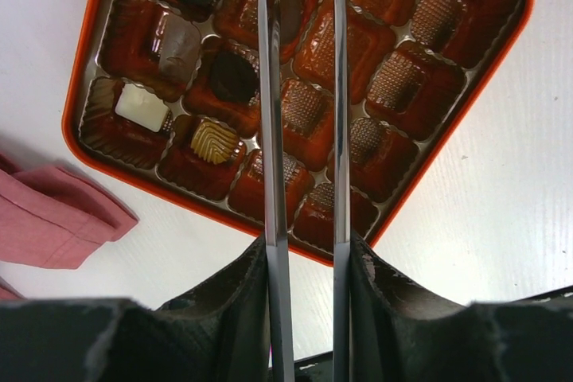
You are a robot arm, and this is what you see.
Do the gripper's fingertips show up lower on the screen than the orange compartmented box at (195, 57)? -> Yes.
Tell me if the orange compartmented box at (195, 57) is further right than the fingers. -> No.
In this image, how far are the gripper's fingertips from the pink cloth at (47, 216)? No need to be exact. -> About 19 cm.
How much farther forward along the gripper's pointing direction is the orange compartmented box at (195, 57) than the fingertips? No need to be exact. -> About 9 cm.
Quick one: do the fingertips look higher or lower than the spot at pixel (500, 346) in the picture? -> Higher.
